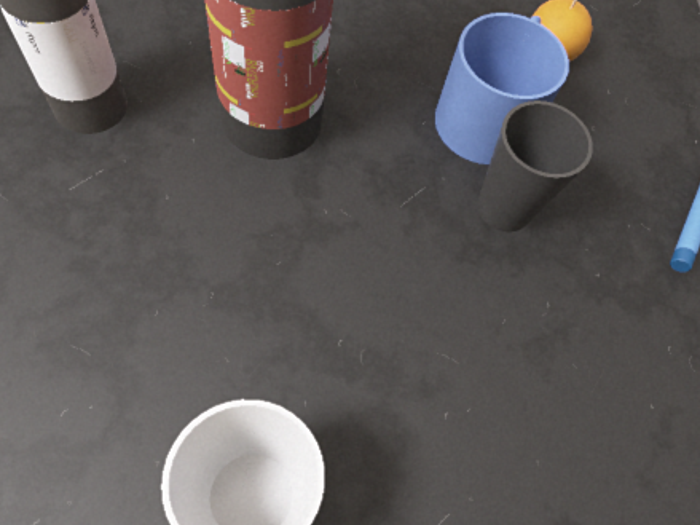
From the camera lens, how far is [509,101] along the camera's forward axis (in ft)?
1.595

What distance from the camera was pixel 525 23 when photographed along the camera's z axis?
52.5 cm

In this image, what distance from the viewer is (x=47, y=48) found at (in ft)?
1.465

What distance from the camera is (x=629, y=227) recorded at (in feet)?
1.784

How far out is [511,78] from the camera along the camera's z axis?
22.72 inches

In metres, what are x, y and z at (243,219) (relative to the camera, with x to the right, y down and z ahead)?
(-0.086, -0.034, 0.508)

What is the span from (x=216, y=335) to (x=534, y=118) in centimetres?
29.3

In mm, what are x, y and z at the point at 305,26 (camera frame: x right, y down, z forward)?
(-29, -156, 420)

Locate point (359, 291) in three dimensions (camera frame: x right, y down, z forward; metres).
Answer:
(0.008, 0.023, 0.489)

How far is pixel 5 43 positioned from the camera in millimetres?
563

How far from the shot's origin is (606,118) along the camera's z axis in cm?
59.8

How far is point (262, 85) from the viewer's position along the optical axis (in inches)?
18.04

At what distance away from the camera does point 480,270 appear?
509mm
